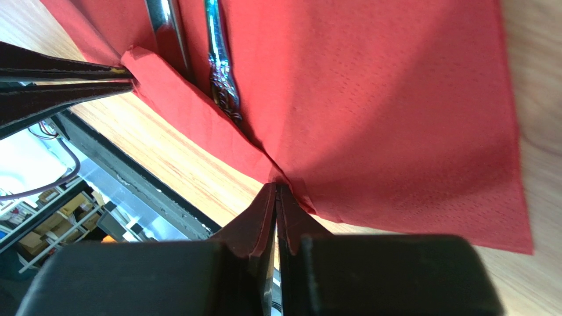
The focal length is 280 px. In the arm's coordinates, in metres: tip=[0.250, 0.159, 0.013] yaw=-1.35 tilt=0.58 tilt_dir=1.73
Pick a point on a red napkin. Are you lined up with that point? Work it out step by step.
Red napkin: pixel (371, 77)
Where the gripper would land: (279, 185)
Gap right in the image ~ 0.033 m
Gap up in the image ~ 0.081 m
Image right, in the arm's axes = (cos(yaw), sin(yaw)) = (cos(-1.35), sin(-1.35)) = (0.219, -0.976)
Image up, in the arm's axes = (-sin(yaw), cos(yaw)) = (0.976, 0.219)
Move = gap right * image right + gap up * image up = 0.033 * (0.219, -0.976) + 0.081 * (0.976, 0.219) = (0.086, -0.014) m
New position = tip + move = (0.250, 0.159) + (0.086, -0.014) = (0.336, 0.145) m
Length of the move = sqrt(0.086**2 + (-0.014)**2) = 0.087 m
Lined up (within 0.02 m)? 0.087 >= 0.02, so no
